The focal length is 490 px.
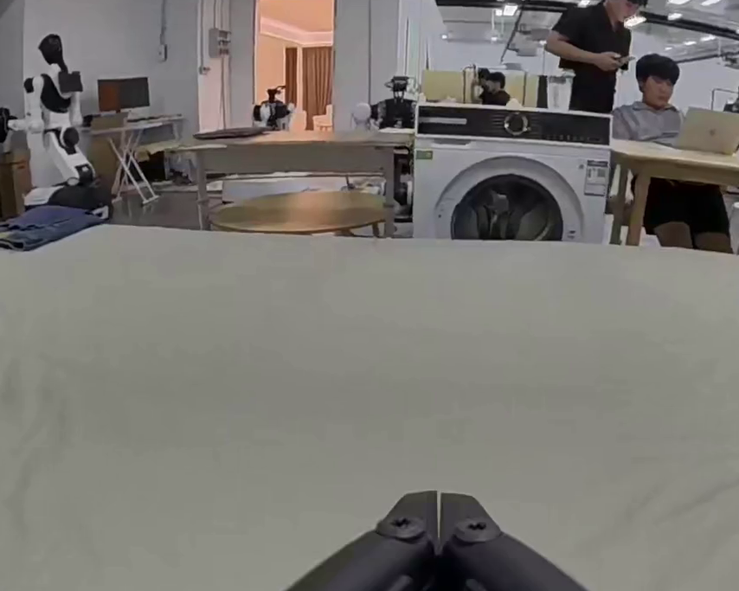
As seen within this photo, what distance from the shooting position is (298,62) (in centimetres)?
641.7

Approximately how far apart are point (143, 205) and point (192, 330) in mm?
4405

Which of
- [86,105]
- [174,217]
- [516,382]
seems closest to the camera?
[516,382]

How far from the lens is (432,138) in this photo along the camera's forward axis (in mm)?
1368

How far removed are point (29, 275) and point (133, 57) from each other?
5743mm

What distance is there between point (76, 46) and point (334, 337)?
5.672 meters

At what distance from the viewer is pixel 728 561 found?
24.0cm

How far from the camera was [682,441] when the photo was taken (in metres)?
0.363

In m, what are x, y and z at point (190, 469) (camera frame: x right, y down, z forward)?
(-0.146, 0.138, 0.368)

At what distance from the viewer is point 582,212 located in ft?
4.464

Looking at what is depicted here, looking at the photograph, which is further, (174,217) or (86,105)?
(86,105)

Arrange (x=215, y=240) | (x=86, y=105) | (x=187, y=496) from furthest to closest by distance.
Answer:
(x=86, y=105) → (x=215, y=240) → (x=187, y=496)

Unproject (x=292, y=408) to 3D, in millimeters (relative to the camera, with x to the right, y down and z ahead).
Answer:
(-73, 105, 450)

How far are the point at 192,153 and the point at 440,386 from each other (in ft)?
4.935

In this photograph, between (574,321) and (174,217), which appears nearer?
(574,321)

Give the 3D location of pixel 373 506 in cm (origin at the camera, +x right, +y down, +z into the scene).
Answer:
(0.0, 15.1, 33.2)

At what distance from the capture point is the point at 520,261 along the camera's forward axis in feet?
2.814

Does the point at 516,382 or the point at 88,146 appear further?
the point at 88,146

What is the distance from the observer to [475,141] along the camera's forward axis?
133.8cm

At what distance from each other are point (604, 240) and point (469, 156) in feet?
1.620

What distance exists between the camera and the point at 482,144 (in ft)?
4.388

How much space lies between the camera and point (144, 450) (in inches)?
15.22

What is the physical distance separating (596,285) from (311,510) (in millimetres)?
601
